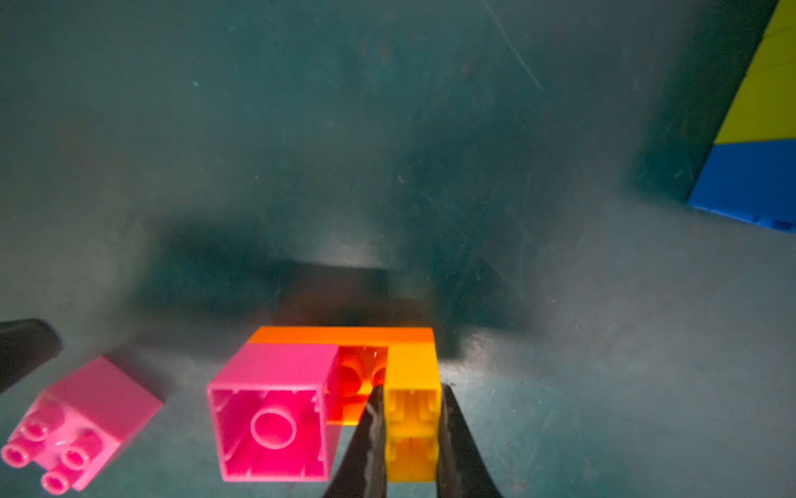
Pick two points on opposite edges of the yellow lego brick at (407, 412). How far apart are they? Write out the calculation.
Actual span ≈ 1.4 cm
Opposite edges: (384, 412), (440, 412)
Span in the image = 440 - 384 = 56 px
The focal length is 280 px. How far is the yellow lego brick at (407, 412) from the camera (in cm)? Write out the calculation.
Depth = focal length * actual span / span in the image = 280 * 1.4 / 56 = 7.0 cm
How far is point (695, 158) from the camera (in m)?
0.093
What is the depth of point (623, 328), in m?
0.107
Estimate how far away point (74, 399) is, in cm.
10.3
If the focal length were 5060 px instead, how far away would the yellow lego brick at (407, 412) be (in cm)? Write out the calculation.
Depth = focal length * actual span / span in the image = 5060 * 1.4 / 56 = 126.5 cm
